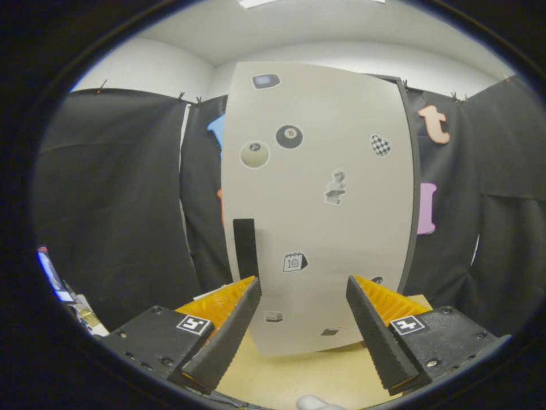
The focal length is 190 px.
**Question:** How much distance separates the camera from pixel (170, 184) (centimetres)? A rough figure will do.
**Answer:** 99

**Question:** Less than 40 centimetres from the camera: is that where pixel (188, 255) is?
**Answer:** No

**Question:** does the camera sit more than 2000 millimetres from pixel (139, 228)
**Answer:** No

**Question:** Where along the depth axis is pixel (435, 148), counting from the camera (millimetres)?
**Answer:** 651

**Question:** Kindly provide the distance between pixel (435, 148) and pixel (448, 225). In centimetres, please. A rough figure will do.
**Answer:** 49

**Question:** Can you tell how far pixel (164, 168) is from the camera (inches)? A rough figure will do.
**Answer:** 38

